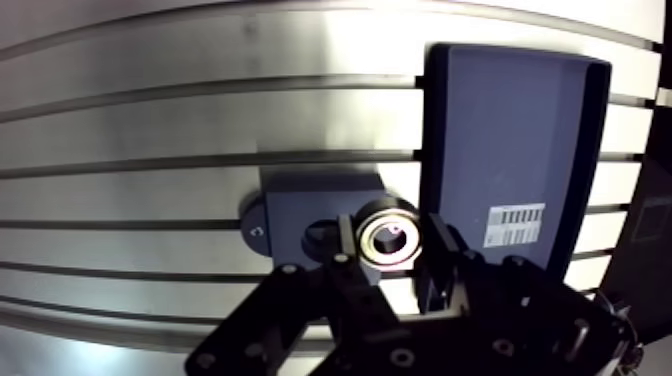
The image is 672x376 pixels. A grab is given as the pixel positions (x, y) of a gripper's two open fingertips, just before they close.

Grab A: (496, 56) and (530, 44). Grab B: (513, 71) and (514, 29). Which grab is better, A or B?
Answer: B

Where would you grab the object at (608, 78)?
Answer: [[415, 177], [451, 175]]

